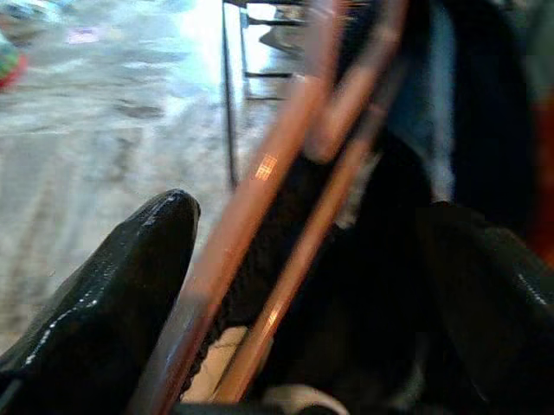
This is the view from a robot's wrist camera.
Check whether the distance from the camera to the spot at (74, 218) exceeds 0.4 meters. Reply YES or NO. YES
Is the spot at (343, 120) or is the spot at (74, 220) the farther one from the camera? the spot at (74, 220)
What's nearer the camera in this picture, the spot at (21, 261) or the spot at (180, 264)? the spot at (180, 264)
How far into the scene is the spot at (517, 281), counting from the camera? about 0.063 meters
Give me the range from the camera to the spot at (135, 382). about 0.068 meters
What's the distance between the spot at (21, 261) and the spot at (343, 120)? about 1.028 meters
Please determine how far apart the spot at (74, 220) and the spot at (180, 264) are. about 1.018 meters
